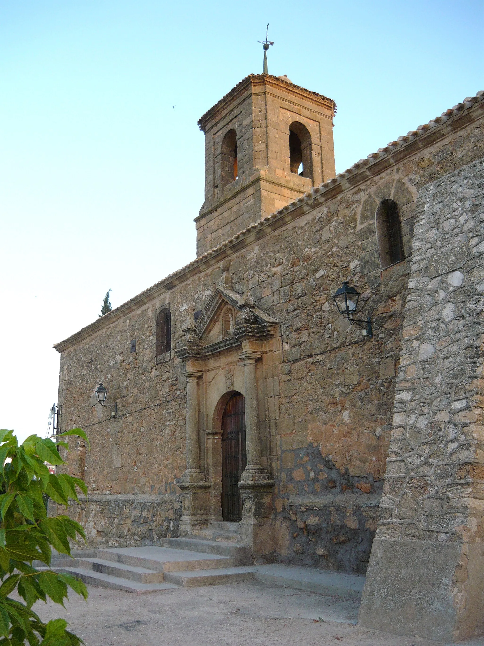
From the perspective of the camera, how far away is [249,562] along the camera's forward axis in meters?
7.18

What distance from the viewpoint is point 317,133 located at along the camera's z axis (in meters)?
12.5

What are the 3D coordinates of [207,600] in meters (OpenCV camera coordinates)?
(-0.31, 2.54, 5.42)

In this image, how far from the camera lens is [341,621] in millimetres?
4406

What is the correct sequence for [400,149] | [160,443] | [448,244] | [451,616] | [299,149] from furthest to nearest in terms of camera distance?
[299,149] > [160,443] > [400,149] > [448,244] > [451,616]

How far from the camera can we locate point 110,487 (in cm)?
1230

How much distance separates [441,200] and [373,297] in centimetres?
146

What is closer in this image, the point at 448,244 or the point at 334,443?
the point at 448,244

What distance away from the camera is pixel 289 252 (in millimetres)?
7988

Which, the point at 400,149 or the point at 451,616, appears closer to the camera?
the point at 451,616

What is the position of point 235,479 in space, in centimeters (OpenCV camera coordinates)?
(-10, 230, 872)

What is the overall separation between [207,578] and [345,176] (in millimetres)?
4799

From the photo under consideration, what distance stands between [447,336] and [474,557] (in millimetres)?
1626

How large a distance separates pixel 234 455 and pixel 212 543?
1.42 metres

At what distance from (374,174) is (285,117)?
5885 mm

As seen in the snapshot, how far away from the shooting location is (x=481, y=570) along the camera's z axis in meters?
3.70

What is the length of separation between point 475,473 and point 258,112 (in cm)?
965

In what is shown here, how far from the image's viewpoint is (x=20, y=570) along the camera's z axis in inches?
75.9

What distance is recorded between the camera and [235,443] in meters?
8.81

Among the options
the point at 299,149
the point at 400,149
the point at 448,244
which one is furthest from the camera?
the point at 299,149

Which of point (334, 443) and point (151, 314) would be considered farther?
point (151, 314)

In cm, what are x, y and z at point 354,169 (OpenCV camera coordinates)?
(132, -179, 694)

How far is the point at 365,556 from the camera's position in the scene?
611 centimetres
